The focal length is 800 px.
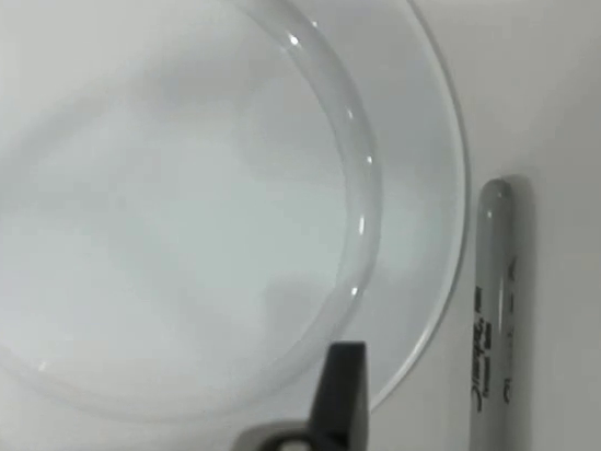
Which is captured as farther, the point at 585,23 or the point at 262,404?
the point at 262,404

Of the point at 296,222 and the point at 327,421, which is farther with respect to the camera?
the point at 296,222

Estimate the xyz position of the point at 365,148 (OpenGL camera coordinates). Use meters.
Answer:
(0.018, 0.022, -0.228)

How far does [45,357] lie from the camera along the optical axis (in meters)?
0.262

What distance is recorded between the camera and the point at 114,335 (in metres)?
0.256

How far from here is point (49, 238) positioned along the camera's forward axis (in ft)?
0.821

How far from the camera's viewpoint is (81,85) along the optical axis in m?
0.236

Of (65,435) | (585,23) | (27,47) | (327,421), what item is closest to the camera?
(327,421)

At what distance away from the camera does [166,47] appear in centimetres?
22.9

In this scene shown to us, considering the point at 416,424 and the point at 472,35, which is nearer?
the point at 472,35

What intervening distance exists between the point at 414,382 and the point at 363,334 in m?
0.023

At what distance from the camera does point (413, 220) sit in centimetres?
23.1

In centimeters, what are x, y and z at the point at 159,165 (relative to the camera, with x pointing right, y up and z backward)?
(-3.9, 1.6, -23.9)

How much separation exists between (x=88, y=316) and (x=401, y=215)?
0.100m

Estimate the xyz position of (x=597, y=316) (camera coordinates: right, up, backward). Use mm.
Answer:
(89, -27, -230)

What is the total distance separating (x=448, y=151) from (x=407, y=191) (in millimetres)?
16

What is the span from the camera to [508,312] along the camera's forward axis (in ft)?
0.752

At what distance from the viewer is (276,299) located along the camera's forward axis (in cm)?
24.4

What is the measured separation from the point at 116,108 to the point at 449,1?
3.78 inches

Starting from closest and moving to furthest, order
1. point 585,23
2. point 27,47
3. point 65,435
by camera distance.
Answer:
point 585,23
point 27,47
point 65,435

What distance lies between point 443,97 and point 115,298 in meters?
0.115

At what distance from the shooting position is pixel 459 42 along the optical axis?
0.218m
